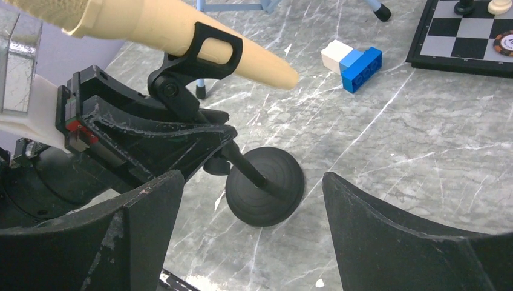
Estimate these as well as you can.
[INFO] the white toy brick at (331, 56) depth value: 0.404 m
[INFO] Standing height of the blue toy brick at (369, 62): 0.032 m
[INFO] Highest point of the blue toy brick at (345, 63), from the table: 0.032 m
